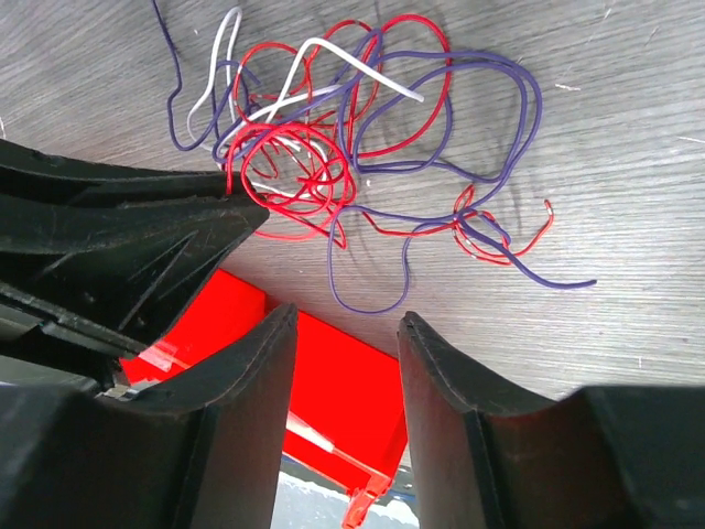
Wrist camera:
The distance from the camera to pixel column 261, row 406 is 90 mm.
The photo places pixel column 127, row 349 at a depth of 167 mm.
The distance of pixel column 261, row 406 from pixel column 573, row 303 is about 172 mm.
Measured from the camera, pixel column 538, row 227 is 190 mm away.
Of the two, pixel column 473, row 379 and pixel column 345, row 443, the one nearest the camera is pixel column 473, row 379.
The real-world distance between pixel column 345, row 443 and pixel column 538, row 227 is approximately 157 mm.
